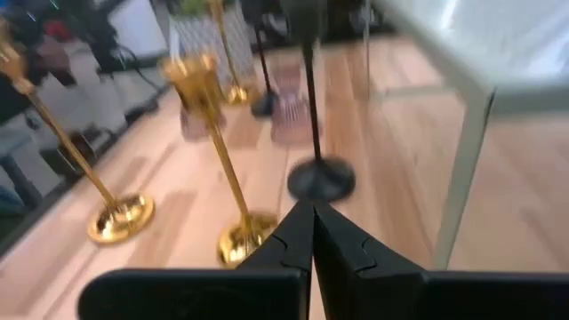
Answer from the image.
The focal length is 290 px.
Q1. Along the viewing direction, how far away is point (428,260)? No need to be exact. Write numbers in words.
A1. twenty-one centimetres

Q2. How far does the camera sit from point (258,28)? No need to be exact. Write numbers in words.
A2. sixty-five centimetres

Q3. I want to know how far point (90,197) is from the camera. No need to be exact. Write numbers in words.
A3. thirty-four centimetres

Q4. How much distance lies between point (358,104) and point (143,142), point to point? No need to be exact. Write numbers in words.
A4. thirty-two centimetres

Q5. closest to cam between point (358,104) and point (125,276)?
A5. point (125,276)

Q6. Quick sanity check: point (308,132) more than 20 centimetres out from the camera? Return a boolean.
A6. true

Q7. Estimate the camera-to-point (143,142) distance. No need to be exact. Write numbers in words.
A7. forty-three centimetres

